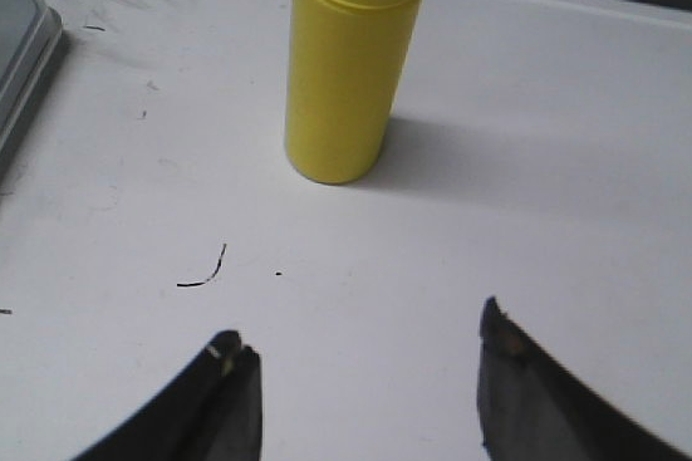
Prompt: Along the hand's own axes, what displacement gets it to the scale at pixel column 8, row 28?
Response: 8.4 inches to the left / 1.4 inches up / 11.4 inches forward

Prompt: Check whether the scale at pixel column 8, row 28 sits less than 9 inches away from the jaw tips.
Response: no

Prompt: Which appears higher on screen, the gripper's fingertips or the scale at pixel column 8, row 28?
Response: the scale at pixel column 8, row 28

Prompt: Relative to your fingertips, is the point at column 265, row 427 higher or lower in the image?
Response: lower

